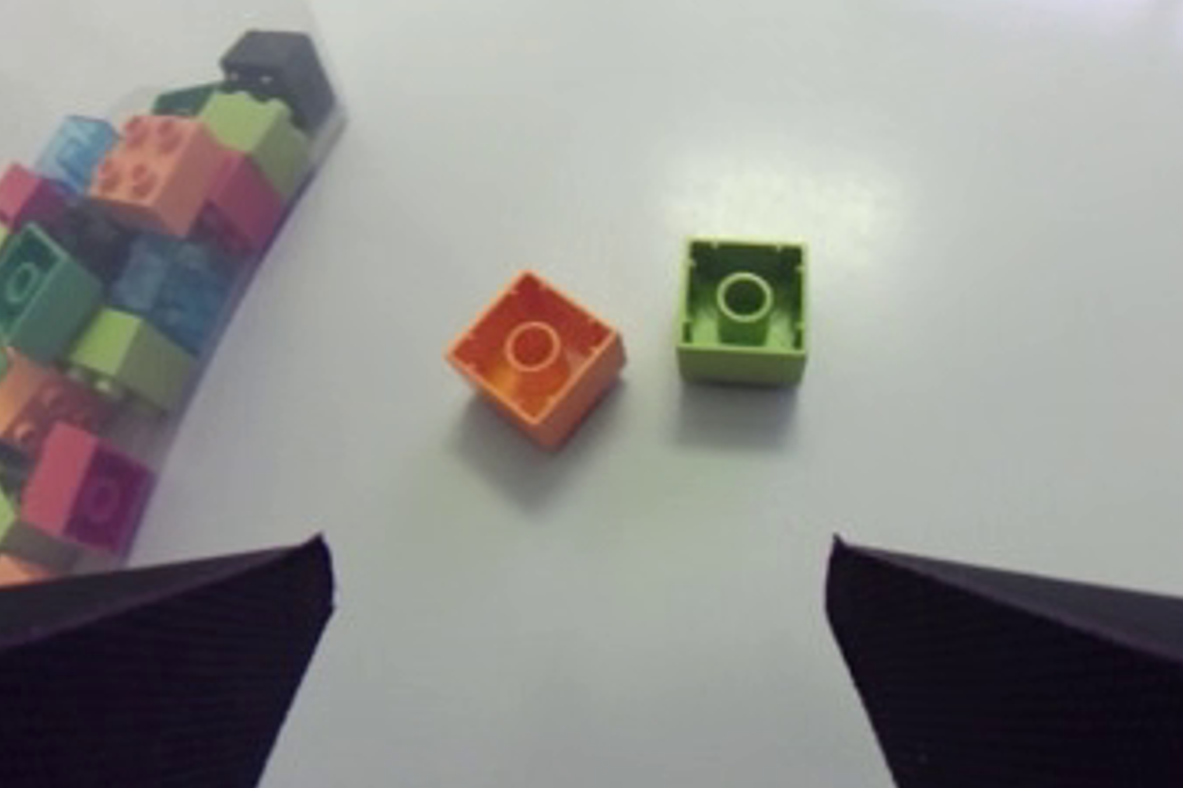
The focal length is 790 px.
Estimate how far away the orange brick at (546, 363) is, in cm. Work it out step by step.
Actual size: about 3.7 cm
Edge pixels: (483, 310), (596, 404)
Size in the image = sqrt((596 - 483)^2 + (404 - 310)^2) = 147 px
Distance from the camera = focal length * actual size / size in the image = 790 * 3.7 / 147 = 19.9 cm
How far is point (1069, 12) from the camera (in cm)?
24.4
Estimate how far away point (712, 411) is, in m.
0.203
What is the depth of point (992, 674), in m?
0.065
